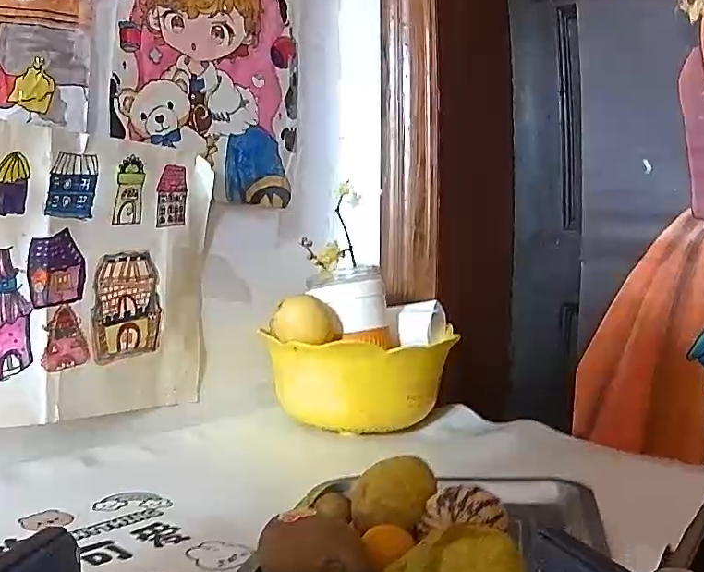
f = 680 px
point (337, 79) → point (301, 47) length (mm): 69
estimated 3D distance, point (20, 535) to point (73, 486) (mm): 104
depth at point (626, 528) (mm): 448
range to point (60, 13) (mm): 556
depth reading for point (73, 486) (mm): 498
